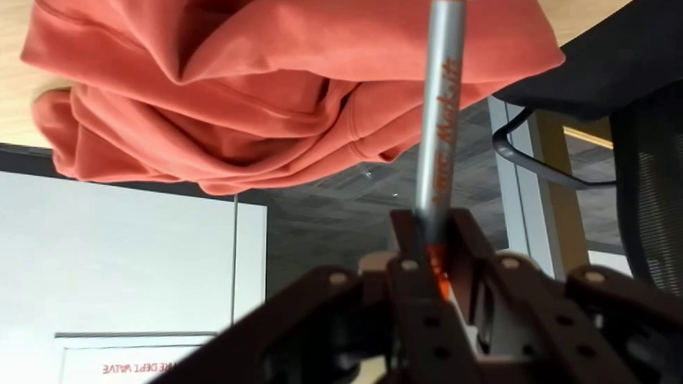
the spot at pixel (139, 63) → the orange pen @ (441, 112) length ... 28.3 cm
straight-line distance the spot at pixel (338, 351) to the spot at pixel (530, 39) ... 27.9 cm
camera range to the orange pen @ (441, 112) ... 15.2 cm
